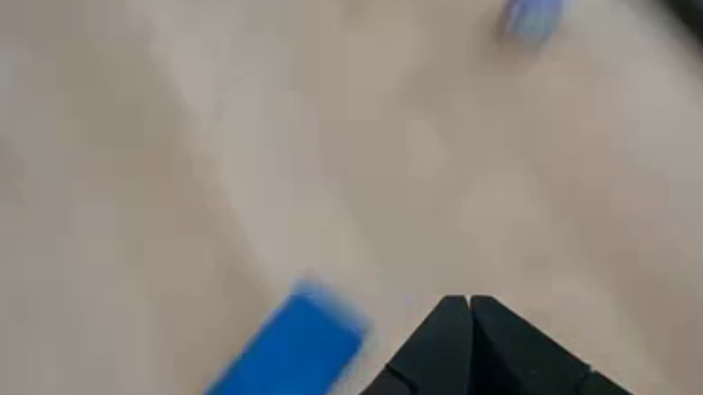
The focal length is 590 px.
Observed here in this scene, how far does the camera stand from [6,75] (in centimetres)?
30.0

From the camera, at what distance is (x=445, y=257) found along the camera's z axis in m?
0.272

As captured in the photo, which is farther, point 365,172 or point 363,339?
point 365,172

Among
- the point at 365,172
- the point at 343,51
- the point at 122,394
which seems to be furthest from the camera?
the point at 343,51

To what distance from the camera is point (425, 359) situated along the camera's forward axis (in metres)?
0.075

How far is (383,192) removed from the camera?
28.6cm

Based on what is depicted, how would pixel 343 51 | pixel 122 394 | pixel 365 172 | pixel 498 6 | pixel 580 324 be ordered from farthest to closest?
pixel 498 6, pixel 343 51, pixel 365 172, pixel 580 324, pixel 122 394

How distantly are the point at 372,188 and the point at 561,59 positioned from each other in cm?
14.6

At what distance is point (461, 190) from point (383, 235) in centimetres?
4.8

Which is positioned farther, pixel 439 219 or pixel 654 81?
pixel 654 81

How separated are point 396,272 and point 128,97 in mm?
156

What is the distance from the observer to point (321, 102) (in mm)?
308

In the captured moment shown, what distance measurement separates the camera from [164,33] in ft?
1.052

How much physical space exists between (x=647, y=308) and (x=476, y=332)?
220 millimetres

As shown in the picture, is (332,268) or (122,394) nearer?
(122,394)

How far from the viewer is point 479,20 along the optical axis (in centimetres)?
34.6

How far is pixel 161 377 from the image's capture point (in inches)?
9.36

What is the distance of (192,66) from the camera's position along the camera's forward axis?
0.312 metres

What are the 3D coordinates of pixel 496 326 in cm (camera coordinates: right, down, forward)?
(2.2, 2.0, 8.7)

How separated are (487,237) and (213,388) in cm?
13.9

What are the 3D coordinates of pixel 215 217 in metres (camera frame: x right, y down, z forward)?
(-0.060, 0.009, 0.273)

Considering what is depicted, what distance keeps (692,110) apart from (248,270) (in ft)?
0.875

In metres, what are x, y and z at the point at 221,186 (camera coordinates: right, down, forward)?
(-0.059, -0.005, 0.281)
